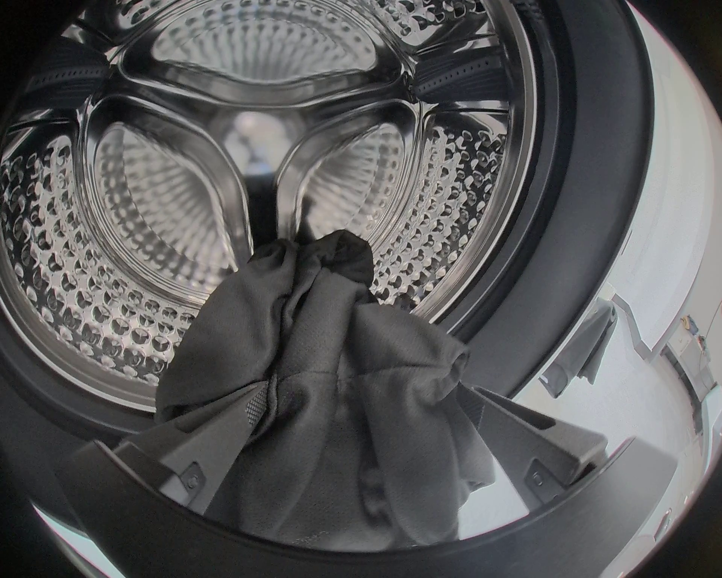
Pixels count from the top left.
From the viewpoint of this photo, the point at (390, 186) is 12.4 in away.
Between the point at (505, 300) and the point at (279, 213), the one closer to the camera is the point at (505, 300).
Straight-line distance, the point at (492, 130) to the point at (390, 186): 7.3 in.
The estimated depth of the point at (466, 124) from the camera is 7.3 in.
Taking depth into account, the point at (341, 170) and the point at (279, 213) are 4.3 in apart.
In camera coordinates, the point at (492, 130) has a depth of 6.4 in.
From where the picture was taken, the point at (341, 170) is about 9.9 in away.
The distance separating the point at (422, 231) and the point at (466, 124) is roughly 6.5 in.
